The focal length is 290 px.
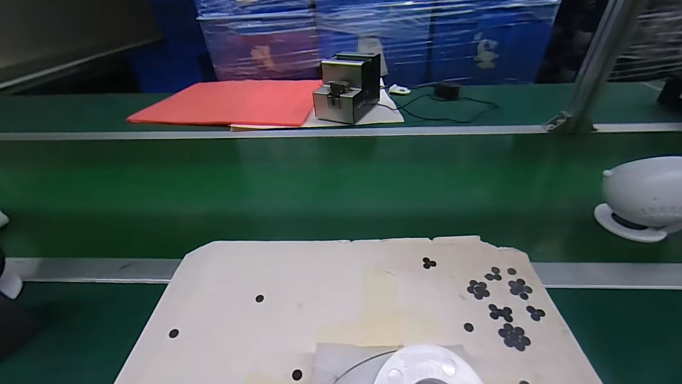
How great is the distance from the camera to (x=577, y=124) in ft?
2.294

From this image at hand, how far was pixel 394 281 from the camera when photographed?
390 millimetres

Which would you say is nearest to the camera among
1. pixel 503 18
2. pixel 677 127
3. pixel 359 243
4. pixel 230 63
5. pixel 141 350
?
pixel 141 350

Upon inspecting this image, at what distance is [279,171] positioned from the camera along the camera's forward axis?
1.349 meters

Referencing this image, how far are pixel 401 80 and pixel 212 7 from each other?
0.724 meters

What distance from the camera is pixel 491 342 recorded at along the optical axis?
0.324m

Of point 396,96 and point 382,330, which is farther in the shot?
point 396,96

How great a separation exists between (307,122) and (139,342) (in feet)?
2.071

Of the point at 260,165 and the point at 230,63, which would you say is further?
the point at 260,165

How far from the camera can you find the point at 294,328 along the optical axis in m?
0.348

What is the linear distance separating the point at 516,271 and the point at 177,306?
44.9cm

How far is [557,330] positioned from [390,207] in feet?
3.108

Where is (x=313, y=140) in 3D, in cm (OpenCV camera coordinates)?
(-12.2, -23.0, 129.7)

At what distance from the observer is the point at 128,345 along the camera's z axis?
0.337 metres

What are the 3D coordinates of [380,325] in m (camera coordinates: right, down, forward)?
(0.047, 0.159, 0.348)

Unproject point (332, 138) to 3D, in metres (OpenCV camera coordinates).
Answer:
(-0.039, -0.235, 1.293)

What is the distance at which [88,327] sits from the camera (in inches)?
13.53

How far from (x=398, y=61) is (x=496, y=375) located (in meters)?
1.049

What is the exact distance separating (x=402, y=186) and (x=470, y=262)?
853mm

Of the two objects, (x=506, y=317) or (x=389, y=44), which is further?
(x=389, y=44)

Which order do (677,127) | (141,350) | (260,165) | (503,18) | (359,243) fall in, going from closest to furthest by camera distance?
(141,350) < (359,243) < (677,127) < (503,18) < (260,165)

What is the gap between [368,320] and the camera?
0.354m

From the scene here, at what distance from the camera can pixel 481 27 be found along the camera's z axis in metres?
1.035
